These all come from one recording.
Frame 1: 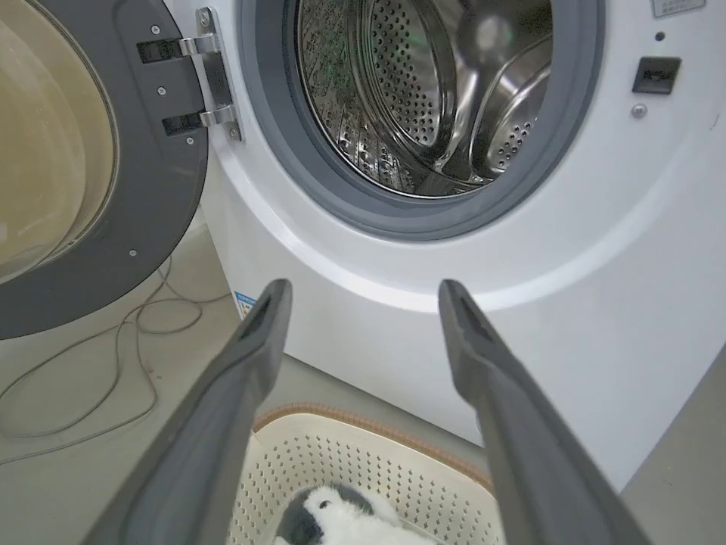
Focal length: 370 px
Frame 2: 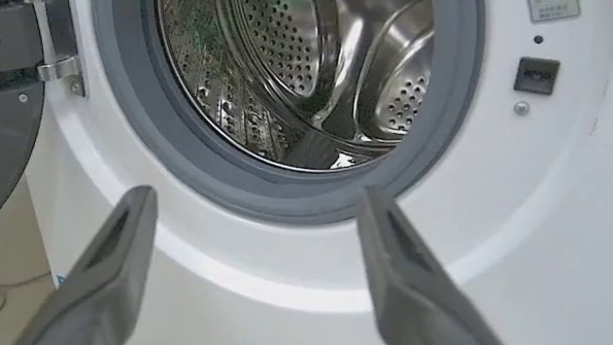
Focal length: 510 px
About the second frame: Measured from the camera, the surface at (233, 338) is 0.536m away.
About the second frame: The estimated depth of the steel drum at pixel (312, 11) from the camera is 0.759m.
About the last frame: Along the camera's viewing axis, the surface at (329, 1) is 0.743m out.
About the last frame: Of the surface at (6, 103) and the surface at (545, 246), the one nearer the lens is the surface at (545, 246).
